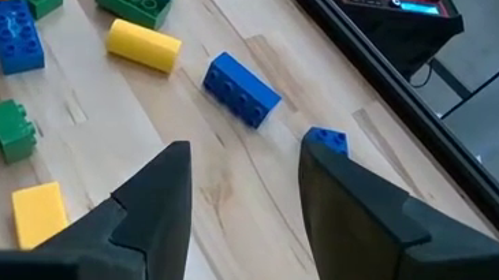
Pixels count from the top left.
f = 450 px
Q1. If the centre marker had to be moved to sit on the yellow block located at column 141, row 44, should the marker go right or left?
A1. left

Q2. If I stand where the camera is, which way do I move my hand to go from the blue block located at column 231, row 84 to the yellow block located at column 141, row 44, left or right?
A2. left

